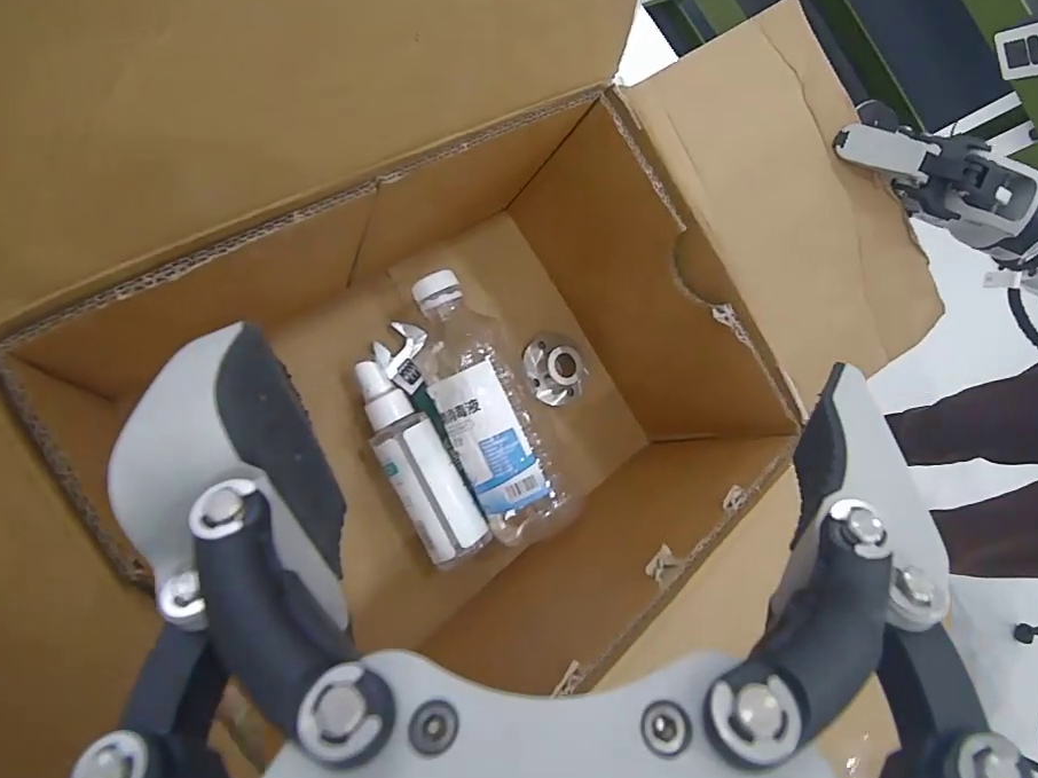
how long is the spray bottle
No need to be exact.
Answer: Around 5 inches, longest side.
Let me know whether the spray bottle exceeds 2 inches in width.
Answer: No.
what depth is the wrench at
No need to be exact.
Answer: The camera is 15 inches from the wrench.
